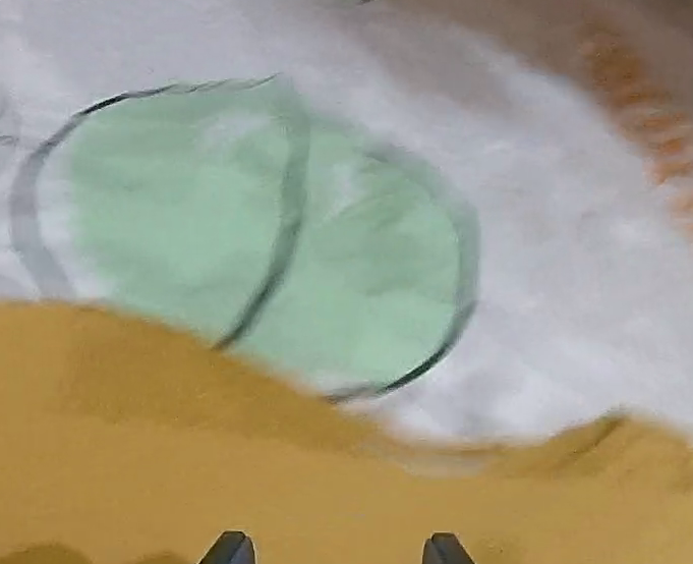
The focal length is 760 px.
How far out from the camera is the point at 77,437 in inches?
8.95

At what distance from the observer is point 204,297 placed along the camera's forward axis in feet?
1.024

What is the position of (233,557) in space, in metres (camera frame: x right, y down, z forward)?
(-0.019, 0.047, 0.122)

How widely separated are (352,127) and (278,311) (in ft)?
0.648

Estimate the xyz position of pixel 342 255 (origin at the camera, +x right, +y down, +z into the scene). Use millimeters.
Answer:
(-2, -13, 365)

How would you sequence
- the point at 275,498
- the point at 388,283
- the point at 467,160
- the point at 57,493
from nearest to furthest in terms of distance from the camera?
the point at 57,493
the point at 275,498
the point at 388,283
the point at 467,160

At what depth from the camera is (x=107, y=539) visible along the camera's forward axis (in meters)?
0.200

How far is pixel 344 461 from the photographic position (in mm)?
254

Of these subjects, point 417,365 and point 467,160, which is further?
point 467,160

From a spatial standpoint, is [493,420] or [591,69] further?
[591,69]

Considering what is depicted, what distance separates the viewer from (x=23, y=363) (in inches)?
9.65

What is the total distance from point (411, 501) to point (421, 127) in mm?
330

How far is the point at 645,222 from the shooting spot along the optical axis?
22.27 inches

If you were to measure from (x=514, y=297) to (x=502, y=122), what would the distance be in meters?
0.253

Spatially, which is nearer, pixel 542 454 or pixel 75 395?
pixel 75 395

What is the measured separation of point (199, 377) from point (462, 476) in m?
0.103

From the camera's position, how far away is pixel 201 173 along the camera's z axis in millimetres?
371

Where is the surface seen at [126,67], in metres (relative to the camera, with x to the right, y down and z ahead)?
(-0.133, -0.134, 0.440)

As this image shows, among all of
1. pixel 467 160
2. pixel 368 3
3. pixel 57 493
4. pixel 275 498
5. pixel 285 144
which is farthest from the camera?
pixel 368 3

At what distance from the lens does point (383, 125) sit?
500 mm

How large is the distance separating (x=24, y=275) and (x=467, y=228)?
0.243 meters

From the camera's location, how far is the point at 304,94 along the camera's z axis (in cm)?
49.1

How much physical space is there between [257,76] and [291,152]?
94mm
